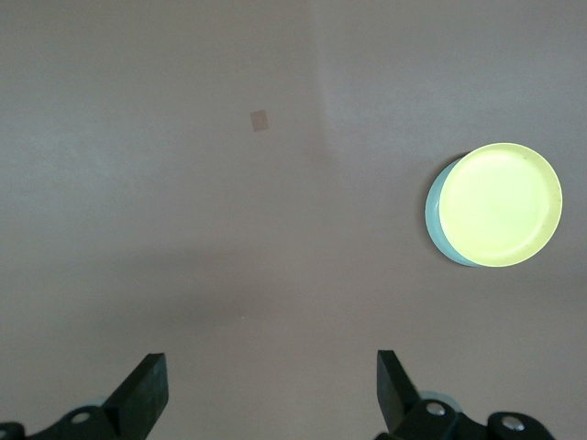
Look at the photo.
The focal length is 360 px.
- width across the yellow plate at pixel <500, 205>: 17.6 cm
